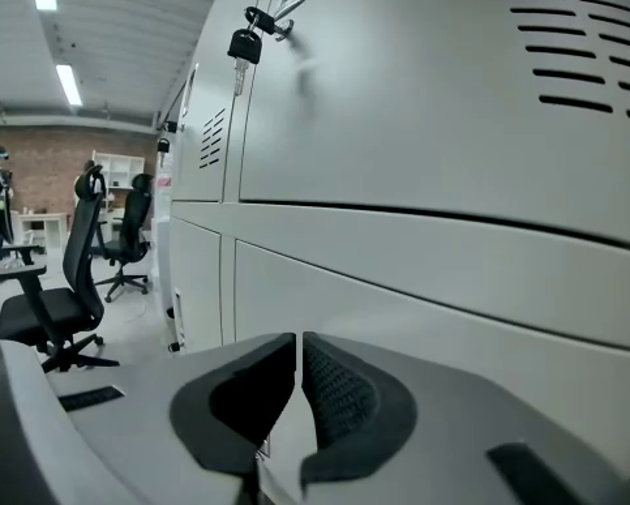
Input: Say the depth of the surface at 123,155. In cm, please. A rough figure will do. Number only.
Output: 284
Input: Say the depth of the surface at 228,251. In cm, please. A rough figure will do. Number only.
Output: 17
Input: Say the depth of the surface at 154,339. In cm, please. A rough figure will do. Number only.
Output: 117
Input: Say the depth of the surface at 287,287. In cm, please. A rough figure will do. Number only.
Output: 12
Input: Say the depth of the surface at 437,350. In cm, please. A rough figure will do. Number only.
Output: 7
